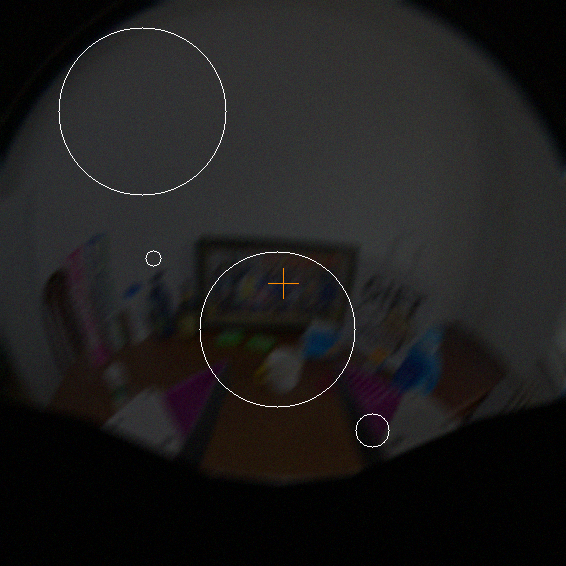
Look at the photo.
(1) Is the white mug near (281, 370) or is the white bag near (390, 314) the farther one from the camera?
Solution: The white bag
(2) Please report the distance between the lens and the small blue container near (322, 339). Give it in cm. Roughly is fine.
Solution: Approximately 71 cm
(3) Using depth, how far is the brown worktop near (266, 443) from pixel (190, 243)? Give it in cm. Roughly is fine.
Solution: Approximately 70 cm
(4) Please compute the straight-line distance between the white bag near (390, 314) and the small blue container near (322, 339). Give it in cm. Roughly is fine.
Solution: Approximately 24 cm
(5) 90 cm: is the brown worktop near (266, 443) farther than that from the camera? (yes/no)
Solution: No
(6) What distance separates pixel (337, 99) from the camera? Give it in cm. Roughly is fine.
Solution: Approximately 63 cm
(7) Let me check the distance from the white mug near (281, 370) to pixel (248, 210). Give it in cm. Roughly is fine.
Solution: Approximately 55 cm
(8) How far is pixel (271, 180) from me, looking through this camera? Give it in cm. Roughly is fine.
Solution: Approximately 74 cm
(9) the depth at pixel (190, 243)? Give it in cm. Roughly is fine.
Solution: Approximately 77 cm
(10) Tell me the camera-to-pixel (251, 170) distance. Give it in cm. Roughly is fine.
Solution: Approximately 71 cm
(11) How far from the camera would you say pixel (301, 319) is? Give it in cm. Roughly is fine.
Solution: Approximately 86 cm
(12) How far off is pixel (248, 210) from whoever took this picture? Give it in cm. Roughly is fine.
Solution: Approximately 76 cm
